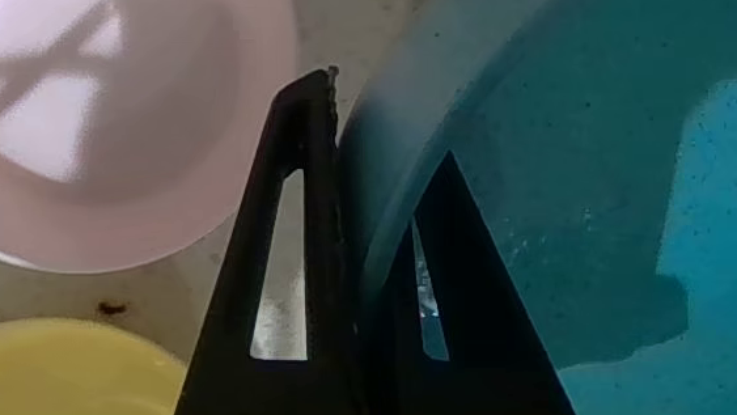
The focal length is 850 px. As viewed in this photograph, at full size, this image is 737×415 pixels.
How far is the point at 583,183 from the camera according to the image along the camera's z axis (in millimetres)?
154

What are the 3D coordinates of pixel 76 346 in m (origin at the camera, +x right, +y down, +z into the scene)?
(-0.090, 0.043, 0.260)

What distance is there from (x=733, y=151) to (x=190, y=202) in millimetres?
152

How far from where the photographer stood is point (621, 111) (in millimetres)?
150

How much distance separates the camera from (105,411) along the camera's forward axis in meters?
0.278

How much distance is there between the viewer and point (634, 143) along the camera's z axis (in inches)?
6.01

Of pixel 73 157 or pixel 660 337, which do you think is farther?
pixel 73 157

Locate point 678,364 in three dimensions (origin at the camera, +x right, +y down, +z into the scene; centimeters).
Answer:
(5.7, 2.9, 17.1)

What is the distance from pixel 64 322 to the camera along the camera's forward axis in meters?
0.251

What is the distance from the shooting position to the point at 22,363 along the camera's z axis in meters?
0.266

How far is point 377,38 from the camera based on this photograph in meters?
0.284

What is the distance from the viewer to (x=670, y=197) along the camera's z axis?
0.159 meters

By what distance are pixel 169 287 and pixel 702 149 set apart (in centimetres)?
17.3

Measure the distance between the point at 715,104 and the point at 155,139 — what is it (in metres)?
0.163

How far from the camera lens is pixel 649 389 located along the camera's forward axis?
0.562 ft

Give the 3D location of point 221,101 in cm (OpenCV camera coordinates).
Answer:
(-4.5, -3.3, 25.9)

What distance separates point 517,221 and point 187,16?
0.473ft

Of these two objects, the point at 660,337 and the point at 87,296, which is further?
the point at 87,296
